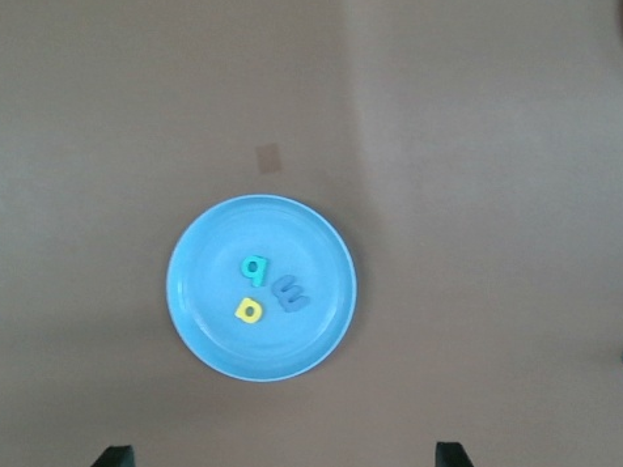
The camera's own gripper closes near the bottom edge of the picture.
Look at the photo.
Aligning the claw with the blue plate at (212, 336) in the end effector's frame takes 0.106 m to the left and 0.052 m down.
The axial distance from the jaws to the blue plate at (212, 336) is 0.382 m.
